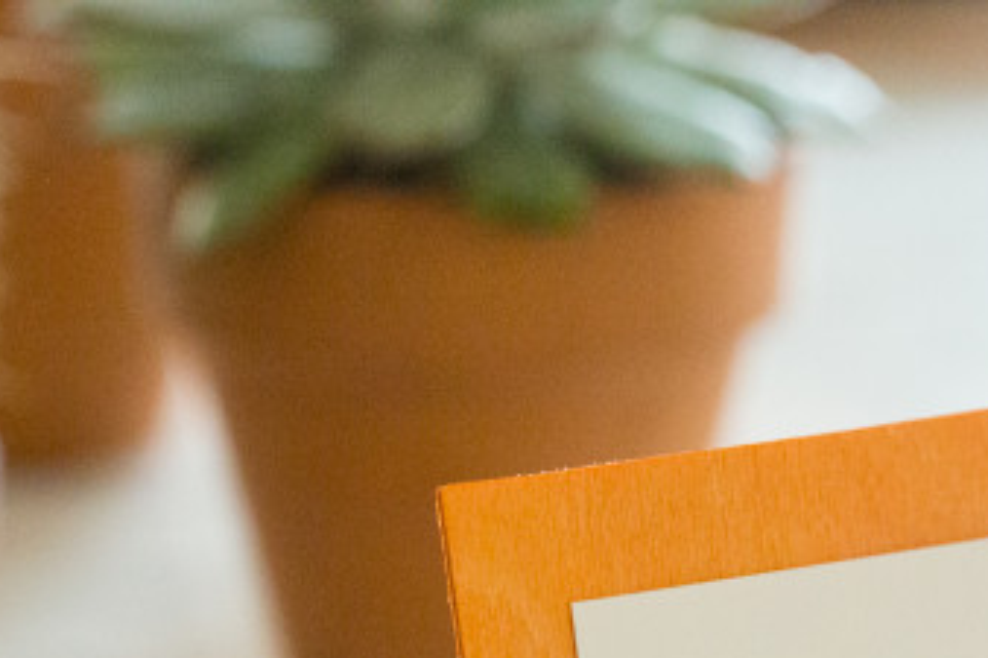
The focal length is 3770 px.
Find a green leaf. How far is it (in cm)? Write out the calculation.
Pixel: (770, 74)
Opposite edges: (653, 33), (878, 109)
Span in the image = sqrt((878 - 653)**2 + (109 - 33)**2) = 237 px
Real span ~ 4.5 cm
Depth = focal length * real span / span in the image = 3770 * 4.5 / 237 = 71.6 cm
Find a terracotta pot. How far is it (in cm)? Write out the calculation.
Pixel: (454, 378)
Opposite edges: (249, 495), (781, 197)
Span in the image = sqrt((781 - 249)**2 + (495 - 197)**2) = 610 px
Real span ~ 11.0 cm
Depth = focal length * real span / span in the image = 3770 * 11.0 / 610 = 68.0 cm
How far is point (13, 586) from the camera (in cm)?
79.4
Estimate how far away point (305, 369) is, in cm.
67.4
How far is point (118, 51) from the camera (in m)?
0.683
